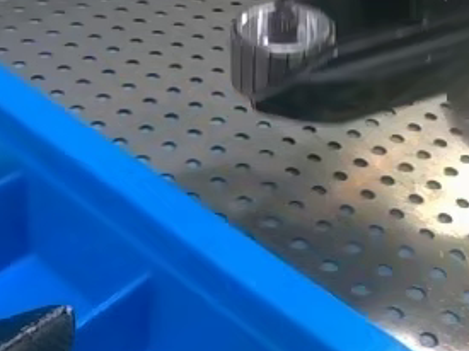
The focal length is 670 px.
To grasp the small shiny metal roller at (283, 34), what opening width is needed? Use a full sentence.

To grasp the small shiny metal roller at (283, 34), the gripper must open about 3.4 cm.

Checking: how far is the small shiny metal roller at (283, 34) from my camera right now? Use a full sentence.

The small shiny metal roller at (283, 34) has a depth from the camera of 22.1 cm.

